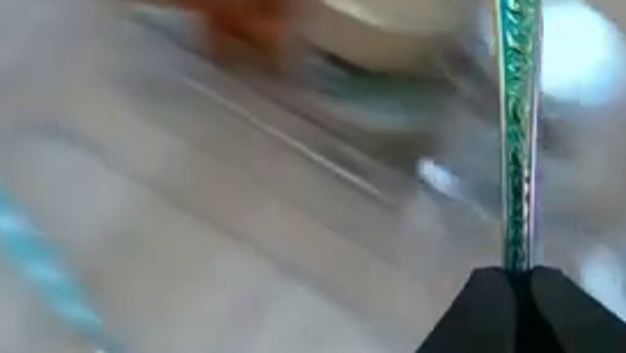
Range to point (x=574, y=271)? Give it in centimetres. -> 32.0
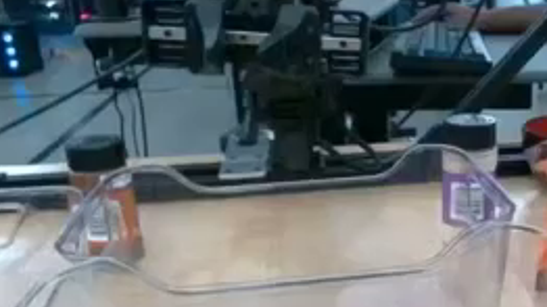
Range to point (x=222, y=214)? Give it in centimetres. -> 74.9
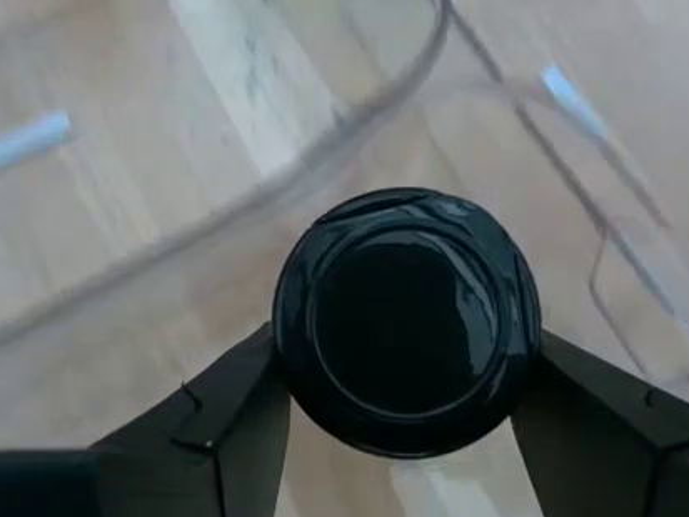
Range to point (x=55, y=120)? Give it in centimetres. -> 22.3
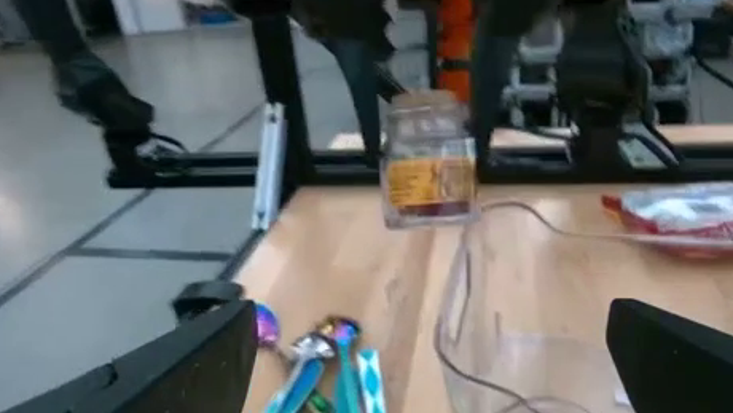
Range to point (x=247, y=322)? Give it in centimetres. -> 10.1
